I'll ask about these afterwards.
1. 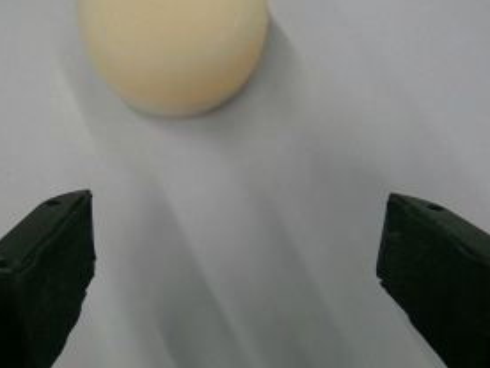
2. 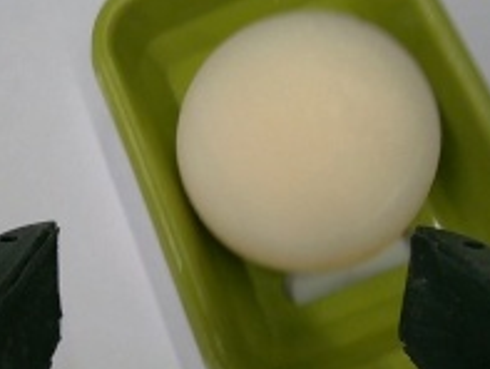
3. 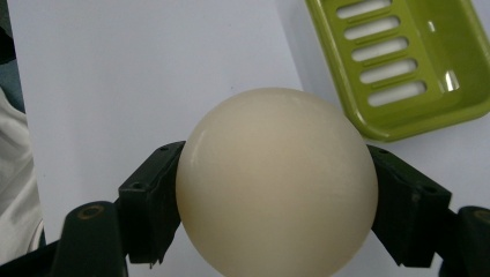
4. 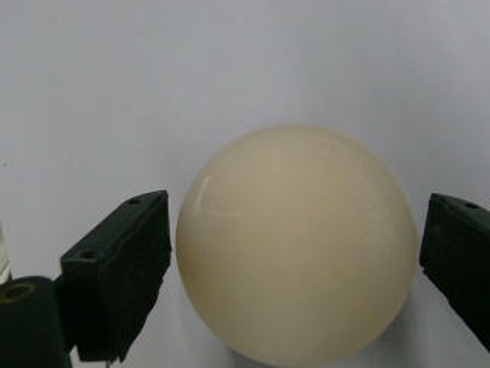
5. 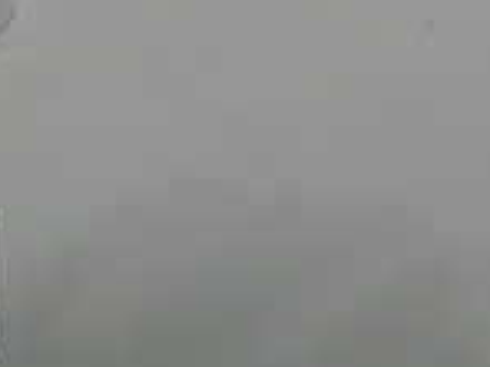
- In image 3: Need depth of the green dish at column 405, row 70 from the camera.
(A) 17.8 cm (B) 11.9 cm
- A
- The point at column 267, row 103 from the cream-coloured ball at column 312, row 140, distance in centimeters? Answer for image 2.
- 1.4 cm
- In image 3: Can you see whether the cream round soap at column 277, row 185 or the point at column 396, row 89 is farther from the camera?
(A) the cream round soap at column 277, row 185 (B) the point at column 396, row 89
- B
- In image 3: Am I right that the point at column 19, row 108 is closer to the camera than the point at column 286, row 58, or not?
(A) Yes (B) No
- B
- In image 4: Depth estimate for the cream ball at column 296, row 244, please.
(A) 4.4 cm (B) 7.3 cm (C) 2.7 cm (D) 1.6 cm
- B
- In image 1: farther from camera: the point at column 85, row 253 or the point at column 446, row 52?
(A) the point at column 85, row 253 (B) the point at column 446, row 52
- B
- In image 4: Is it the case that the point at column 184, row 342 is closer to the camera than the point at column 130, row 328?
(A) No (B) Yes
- A
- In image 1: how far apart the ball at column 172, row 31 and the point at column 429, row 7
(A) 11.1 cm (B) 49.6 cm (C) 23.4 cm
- A
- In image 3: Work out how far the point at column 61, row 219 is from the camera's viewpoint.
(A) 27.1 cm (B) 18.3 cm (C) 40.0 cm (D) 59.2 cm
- B
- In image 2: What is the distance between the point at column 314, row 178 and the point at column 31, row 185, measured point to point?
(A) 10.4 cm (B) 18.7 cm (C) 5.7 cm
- A
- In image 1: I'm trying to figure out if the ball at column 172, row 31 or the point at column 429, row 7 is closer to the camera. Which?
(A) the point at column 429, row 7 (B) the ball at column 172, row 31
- B
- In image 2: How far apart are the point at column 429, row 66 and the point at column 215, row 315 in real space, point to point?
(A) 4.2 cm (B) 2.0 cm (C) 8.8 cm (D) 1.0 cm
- C
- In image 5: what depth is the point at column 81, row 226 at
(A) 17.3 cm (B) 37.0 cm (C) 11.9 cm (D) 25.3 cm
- A
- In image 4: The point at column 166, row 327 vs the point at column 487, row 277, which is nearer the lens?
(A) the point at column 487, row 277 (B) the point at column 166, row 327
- A
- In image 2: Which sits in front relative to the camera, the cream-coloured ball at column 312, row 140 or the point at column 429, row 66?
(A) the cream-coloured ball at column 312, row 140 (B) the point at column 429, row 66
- A
